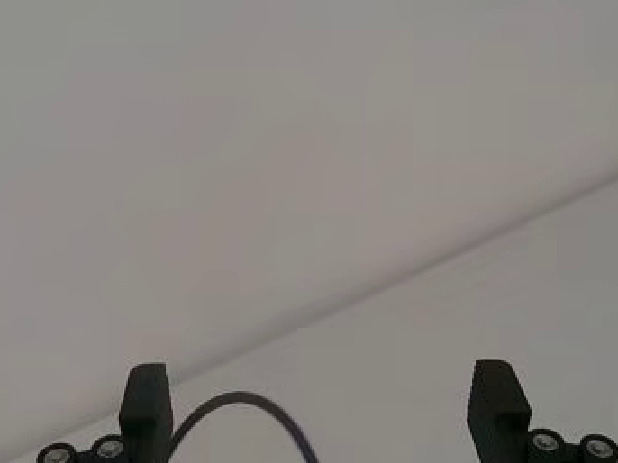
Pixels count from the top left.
Of the two, point x=444, y=218 and point x=222, y=33, which one is farther back?

point x=444, y=218

Of the two, point x=71, y=460 and point x=74, y=332, which one is farther back?

point x=74, y=332

I'm checking: point x=272, y=215 further than 0.9m from the camera?

No.

what is distance of point x=298, y=326 to the camera
[meters]

0.479

Work out how far point x=444, y=218 is from point x=74, y=332. [meters]

0.270

Checking: how far is point x=339, y=134 from my camera right now (meters)?

0.453

